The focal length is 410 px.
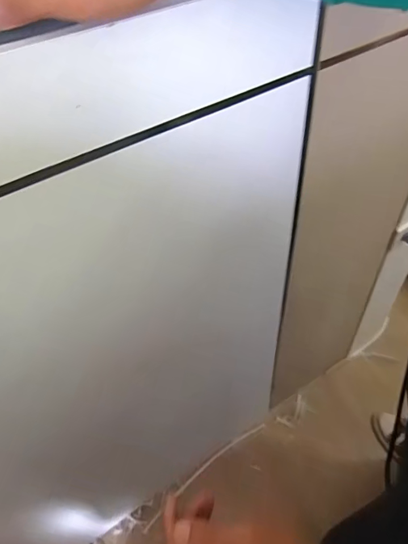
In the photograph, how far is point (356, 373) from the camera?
56.11 inches

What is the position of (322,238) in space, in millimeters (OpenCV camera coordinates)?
(265, -98, 910)

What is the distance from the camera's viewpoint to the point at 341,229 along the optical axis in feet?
2.873

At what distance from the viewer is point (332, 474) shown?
1.342m

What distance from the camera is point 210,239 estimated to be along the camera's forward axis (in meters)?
0.869

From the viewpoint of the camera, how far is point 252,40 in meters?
0.331

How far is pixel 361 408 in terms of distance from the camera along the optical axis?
1408mm

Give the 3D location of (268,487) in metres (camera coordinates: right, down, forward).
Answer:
(0.182, 0.517, 1.319)

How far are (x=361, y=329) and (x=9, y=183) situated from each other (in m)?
1.293

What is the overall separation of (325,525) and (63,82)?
130.5 centimetres

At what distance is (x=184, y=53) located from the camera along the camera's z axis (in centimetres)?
30.4

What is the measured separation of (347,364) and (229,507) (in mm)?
518

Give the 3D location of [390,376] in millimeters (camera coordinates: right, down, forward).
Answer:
(590, 272, 1415)

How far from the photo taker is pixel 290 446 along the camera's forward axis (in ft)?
4.524

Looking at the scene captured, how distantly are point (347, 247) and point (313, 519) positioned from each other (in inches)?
29.06

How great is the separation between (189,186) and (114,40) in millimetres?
526

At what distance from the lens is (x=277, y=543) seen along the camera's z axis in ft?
1.525
